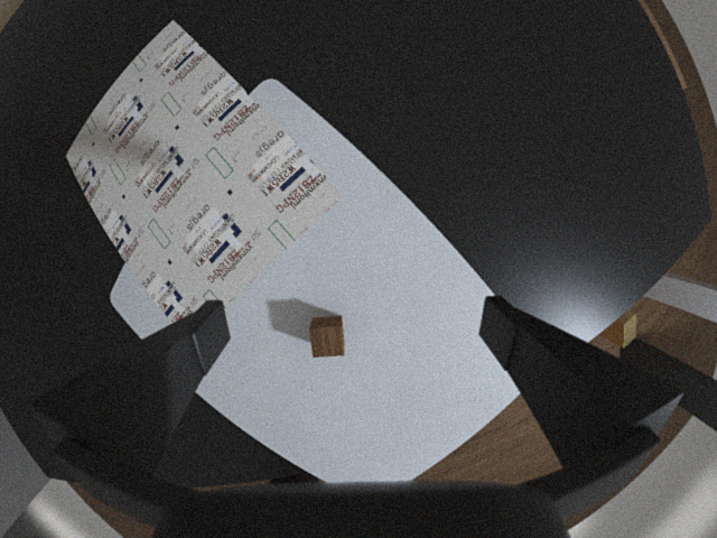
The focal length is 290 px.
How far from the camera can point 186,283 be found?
241 mm

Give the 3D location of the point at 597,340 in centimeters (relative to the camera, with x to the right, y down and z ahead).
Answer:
(149.9, 44.6, 133.0)

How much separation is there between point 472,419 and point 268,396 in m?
0.228

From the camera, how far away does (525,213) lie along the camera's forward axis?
24.4 cm

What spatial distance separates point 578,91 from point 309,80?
30.3 cm

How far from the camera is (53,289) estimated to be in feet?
0.769

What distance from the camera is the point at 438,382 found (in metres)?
0.270

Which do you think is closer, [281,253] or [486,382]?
[281,253]

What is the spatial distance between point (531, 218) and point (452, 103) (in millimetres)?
133

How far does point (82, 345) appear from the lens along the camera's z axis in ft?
0.820

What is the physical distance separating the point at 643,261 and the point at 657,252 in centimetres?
4.6

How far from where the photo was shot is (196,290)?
0.243m

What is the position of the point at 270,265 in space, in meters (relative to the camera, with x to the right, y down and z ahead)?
(-0.076, -0.003, 0.242)

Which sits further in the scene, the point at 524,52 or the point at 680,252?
the point at 680,252

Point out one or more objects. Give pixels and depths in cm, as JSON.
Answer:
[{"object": "block", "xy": [326, 336], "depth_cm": 22.8}]

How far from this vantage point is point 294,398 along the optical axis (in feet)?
0.875

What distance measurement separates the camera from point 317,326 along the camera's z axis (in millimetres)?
229

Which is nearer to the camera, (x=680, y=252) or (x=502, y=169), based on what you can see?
(x=502, y=169)
